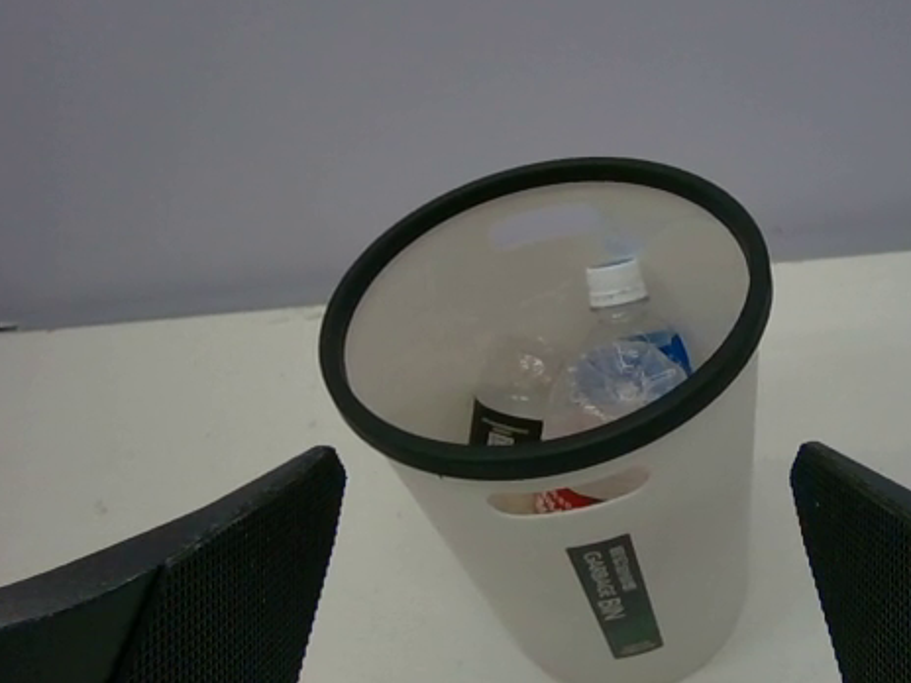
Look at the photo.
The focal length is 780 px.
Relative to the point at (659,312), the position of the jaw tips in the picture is lower.
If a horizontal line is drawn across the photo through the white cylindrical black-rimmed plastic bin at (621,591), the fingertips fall above it.
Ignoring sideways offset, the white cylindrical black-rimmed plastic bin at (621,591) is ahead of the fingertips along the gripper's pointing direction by 5.9 centimetres.
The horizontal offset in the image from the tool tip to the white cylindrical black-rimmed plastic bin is 2.3 centimetres right.
